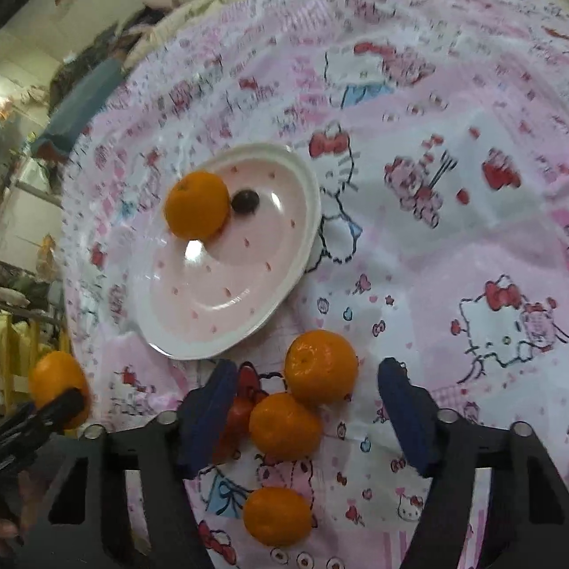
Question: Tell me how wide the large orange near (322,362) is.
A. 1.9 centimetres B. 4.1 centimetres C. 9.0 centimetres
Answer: B

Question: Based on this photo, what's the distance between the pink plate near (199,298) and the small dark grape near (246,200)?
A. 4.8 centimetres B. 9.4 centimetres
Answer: B

